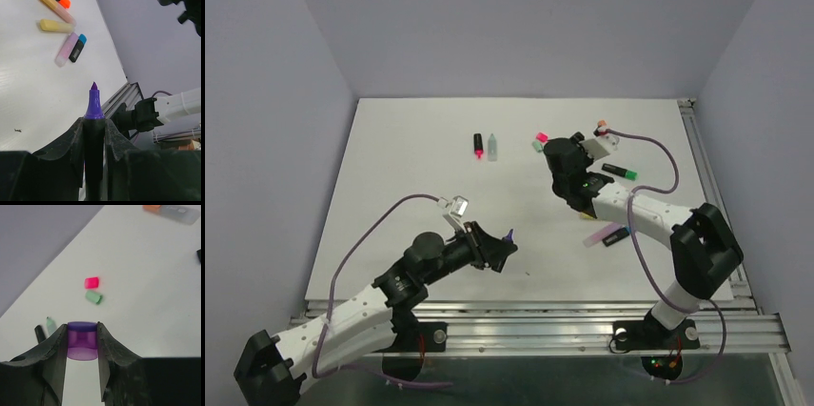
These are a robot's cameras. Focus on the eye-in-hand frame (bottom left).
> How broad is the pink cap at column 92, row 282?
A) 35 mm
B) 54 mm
A
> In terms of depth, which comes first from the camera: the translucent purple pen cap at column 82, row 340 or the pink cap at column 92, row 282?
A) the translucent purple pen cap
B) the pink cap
A
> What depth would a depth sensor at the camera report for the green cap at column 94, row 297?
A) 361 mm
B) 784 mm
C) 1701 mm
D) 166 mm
A
